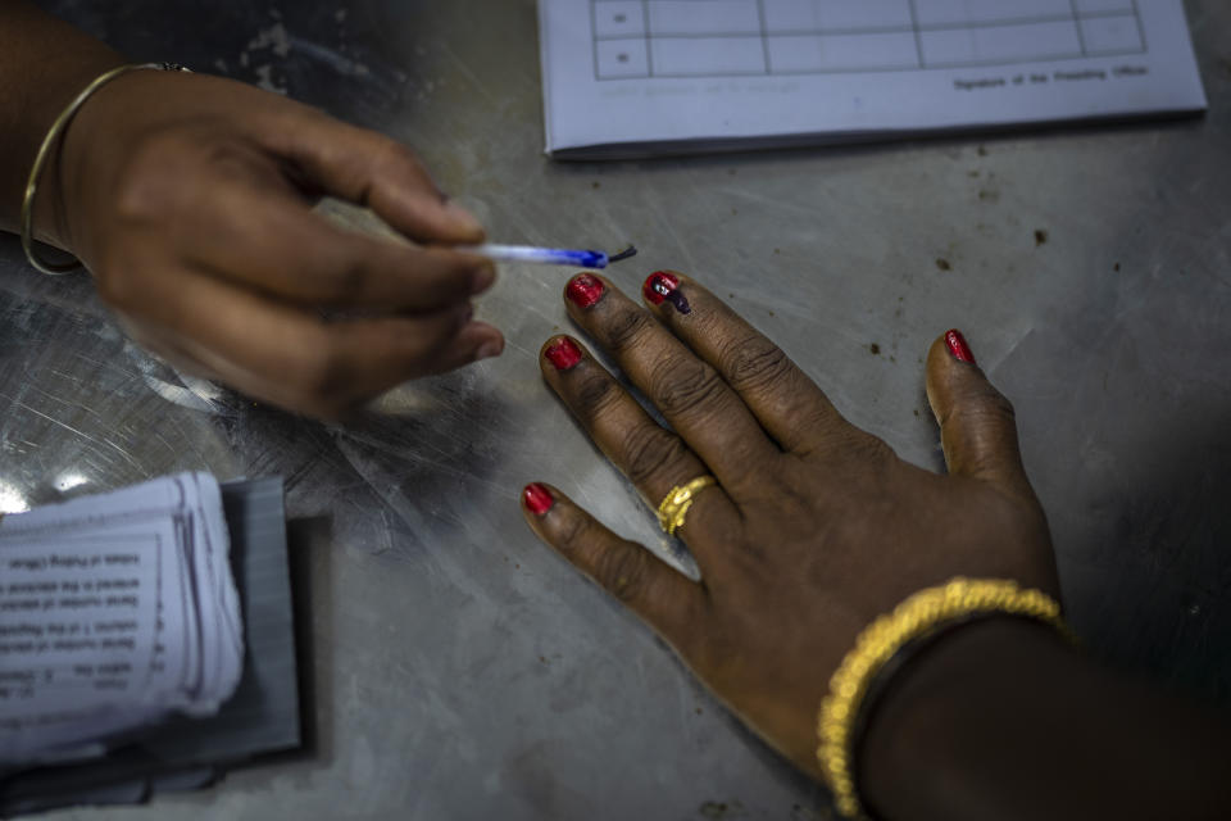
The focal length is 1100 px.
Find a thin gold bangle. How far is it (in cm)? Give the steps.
Pixel: (46, 155)
Edge pixels: (23, 250), (118, 66)
Size in pixels = √((118 − 23)² + (250 − 66)²) = 207 px
True size ≈ 6.0 cm
Depth = focal length × true size / size in pixels = 1100 × 6.0 / 207 = 31.9 cm
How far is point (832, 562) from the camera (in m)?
0.325
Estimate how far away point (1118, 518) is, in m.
0.366
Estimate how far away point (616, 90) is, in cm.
39.6
